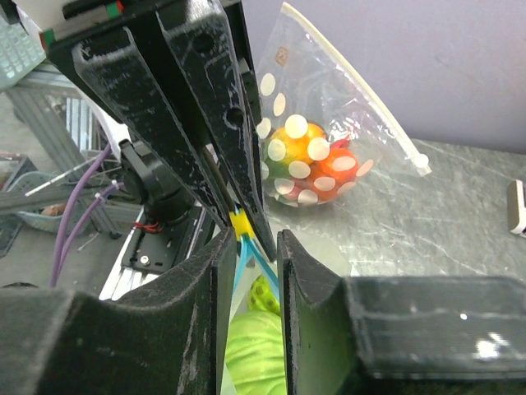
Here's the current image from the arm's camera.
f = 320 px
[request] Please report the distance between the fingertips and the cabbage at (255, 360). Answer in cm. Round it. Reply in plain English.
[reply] Straight-line range from the fingertips to the cabbage at (255, 360): 12 cm.
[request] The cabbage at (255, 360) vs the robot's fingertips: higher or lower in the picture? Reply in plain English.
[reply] The cabbage at (255, 360) is lower in the picture.
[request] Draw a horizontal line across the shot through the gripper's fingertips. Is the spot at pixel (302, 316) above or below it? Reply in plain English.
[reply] The spot at pixel (302, 316) appears below the gripper's fingertips in the shot.
